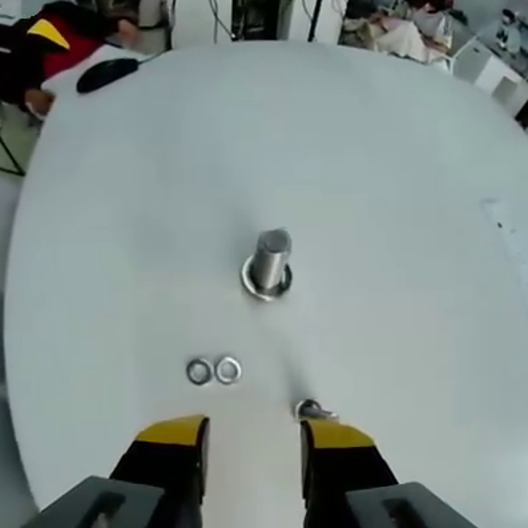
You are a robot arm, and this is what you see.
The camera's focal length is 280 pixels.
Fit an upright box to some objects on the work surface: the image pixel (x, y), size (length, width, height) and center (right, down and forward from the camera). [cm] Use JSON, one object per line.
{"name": "metal bolt", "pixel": [266, 274], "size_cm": [3.4, 2.5, 6.7], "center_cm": [0.3, 0.4, 18.2]}

